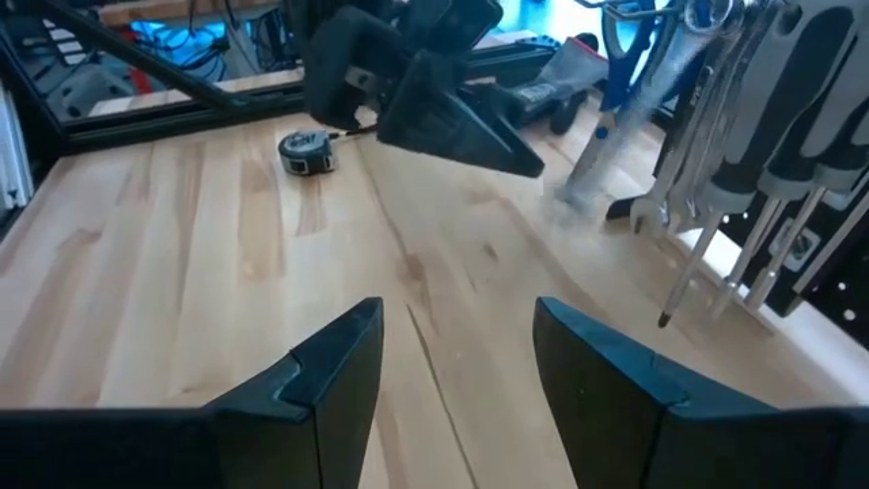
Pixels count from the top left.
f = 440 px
In the unaltered camera image, is the round tape measure to the left or right of the gripper?
left
If the image were cropped to keep only x >= width / 2, would the part of the peg board near (852, 283) be cut out?
no
